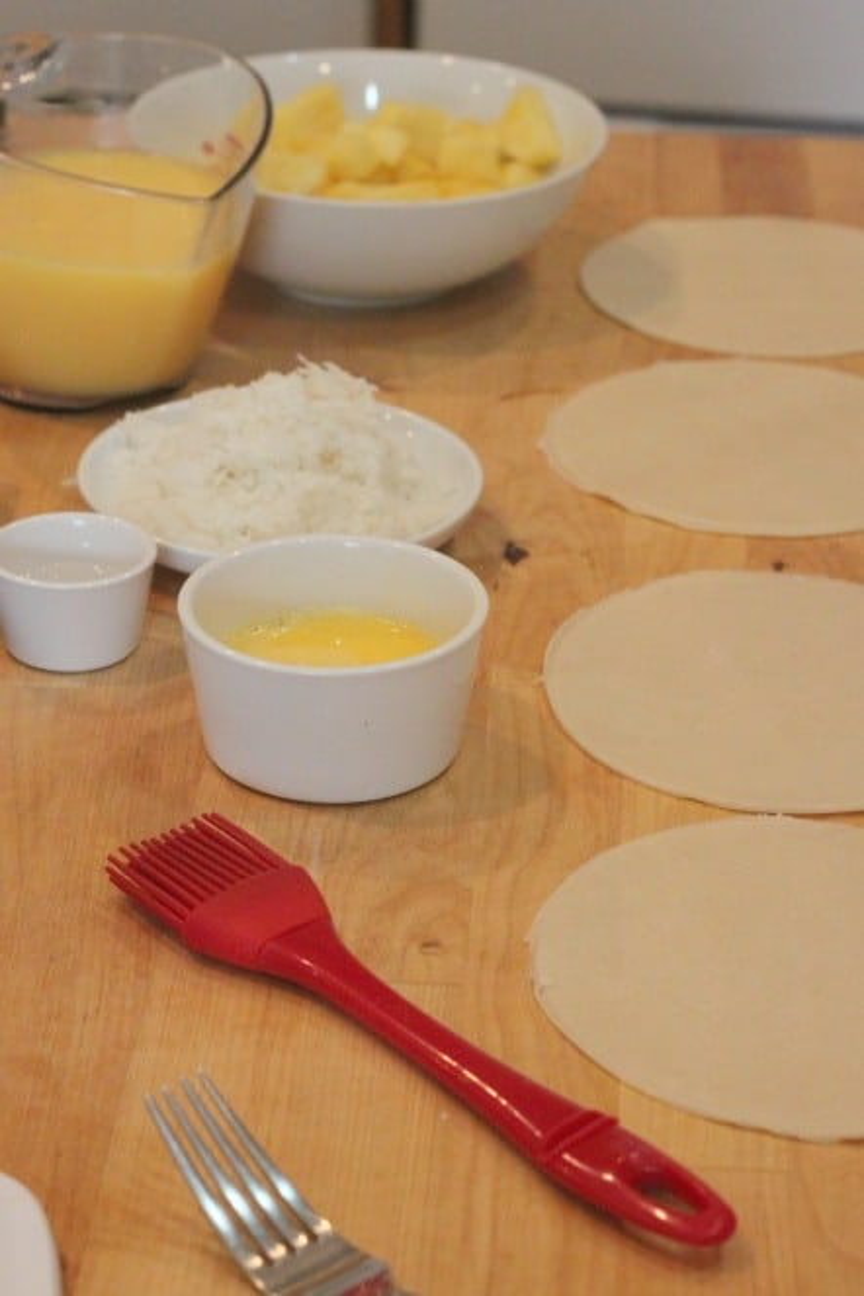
> What depth would a depth sensor at the camera report for the point at (747,661)? (Unit: cm) Roughly is fine. Just the number.
91
> am i right that the shredded coconut is further from camera than the red silicone pastry brush
yes
> Tell me which of the white bowl at (393,425) and the point at (759,773) sits nearer to the lens.
point at (759,773)
> How much distance lies between the red silicone pastry brush at (313,956) and the shredded coconut at (268,464), point to point? (Unit: cm) Roughly is fine. Just the number.
22
> Find the real distance, not the image one, between the white bowl at (393,425) and the point at (32,929). (Unit: cm) Roughly is fine. Just the number.
27
> Compute the depth of the point at (32,929) in camera coordinates. (Unit: cm) Roughly is fine. Just the number.
80
> How far does the point at (532,958) lie from the point of view of this shot? (Unit: cm) Roughly is fine. Just the number.
79
